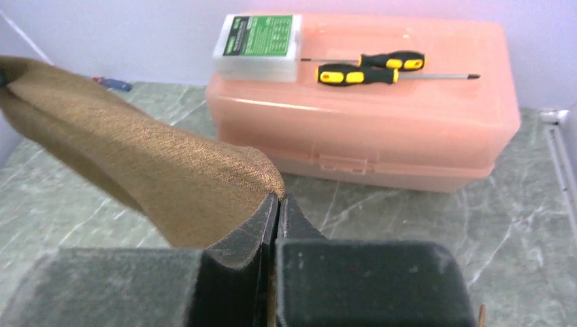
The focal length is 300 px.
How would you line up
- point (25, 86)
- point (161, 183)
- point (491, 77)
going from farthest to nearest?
point (491, 77)
point (25, 86)
point (161, 183)

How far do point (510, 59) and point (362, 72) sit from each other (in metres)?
0.320

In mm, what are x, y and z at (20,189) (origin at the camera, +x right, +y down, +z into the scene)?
(-565, 56, 604)

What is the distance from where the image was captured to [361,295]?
3.0cm

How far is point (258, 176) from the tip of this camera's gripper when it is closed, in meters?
0.022

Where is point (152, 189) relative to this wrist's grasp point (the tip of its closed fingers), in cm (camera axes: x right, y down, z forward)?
(-8.7, -0.1, 4.4)

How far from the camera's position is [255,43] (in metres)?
0.370

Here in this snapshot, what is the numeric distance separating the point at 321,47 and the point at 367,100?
0.106m

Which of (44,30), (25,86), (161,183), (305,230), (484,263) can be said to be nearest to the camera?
(305,230)

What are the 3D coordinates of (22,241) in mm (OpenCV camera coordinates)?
(-509, 149, 548)

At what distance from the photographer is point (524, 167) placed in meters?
0.530

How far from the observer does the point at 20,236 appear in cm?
55.3

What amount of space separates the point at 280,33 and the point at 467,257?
0.443m

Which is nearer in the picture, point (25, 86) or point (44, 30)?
point (25, 86)

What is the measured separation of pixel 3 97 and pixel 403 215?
1.731 ft

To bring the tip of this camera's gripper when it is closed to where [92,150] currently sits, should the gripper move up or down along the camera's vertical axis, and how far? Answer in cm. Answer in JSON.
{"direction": "up", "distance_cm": 2.7}

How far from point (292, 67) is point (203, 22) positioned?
10.94 inches

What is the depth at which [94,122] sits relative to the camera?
201 mm

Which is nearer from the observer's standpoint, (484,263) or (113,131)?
(113,131)

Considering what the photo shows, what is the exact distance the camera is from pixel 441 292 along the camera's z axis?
3.0 centimetres

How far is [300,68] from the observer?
0.396 meters

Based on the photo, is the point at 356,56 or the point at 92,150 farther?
the point at 356,56

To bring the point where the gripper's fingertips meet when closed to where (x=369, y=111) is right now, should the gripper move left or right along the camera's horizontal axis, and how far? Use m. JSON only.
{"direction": "right", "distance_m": 0.100}

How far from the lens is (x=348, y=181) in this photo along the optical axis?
545 mm

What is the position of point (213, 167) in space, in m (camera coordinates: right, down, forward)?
(-0.048, 0.003, 0.178)

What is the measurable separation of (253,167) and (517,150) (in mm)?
583

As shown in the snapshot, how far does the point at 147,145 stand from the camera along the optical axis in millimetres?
190
